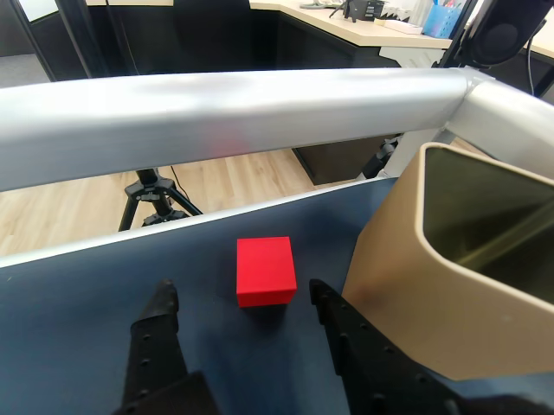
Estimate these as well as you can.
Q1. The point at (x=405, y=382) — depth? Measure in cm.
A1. 6.2 centimeters

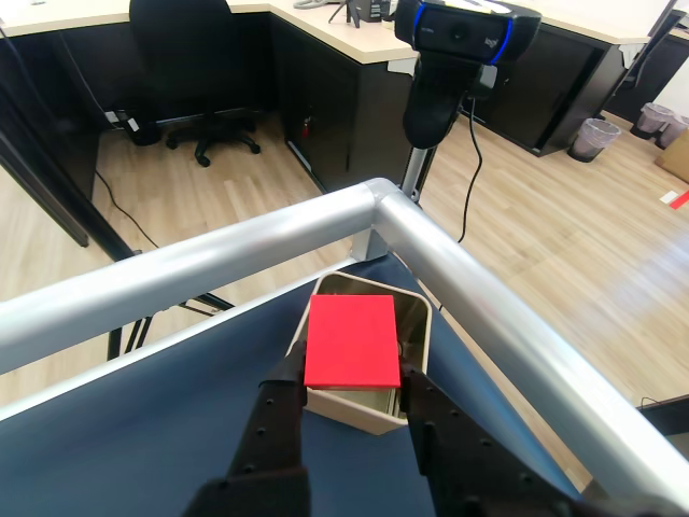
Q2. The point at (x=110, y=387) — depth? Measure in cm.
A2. 20.1 centimeters

